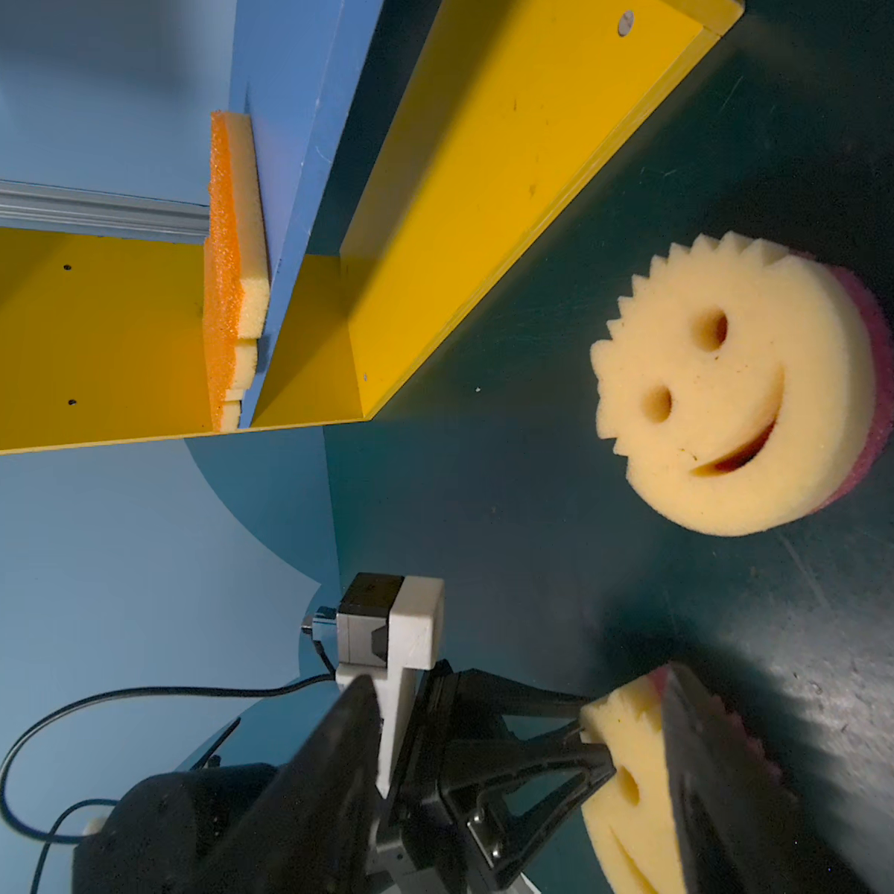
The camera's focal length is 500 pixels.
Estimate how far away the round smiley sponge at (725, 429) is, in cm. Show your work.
Physical size ≈ 9.5 cm
Edges: (689, 528), (791, 252)
Apparent size = √((791 - 689)² + (528 - 252)²) = 294 px
Distance = focal length · physical size / apparent size = 500 · 9.5 / 294 = 16.2 cm
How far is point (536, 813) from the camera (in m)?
0.243
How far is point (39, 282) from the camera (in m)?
0.465
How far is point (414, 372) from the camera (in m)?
0.488
